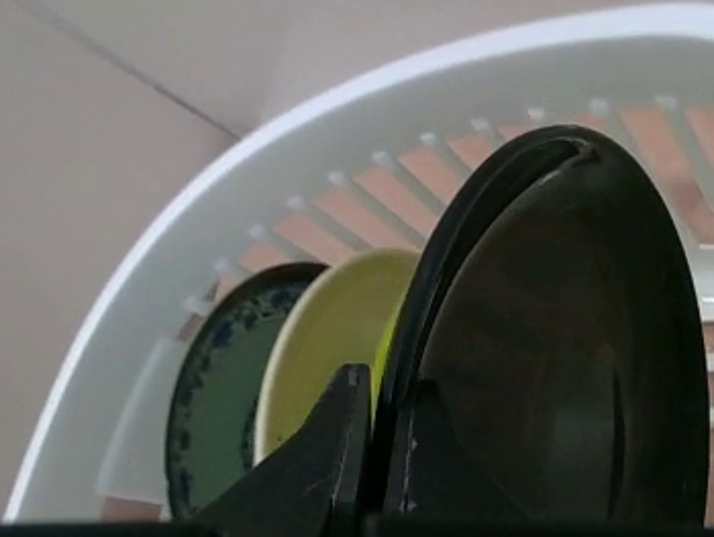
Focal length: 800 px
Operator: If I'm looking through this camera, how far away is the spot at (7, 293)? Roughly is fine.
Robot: Approximately 19 inches.
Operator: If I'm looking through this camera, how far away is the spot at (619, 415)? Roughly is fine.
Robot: Approximately 7 inches.
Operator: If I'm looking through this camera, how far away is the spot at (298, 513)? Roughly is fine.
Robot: Approximately 3 inches.
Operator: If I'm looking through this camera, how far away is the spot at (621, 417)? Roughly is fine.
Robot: Approximately 7 inches.
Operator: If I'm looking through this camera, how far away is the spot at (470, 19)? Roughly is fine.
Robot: Approximately 16 inches.
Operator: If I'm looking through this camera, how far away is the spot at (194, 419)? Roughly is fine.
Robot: Approximately 12 inches.
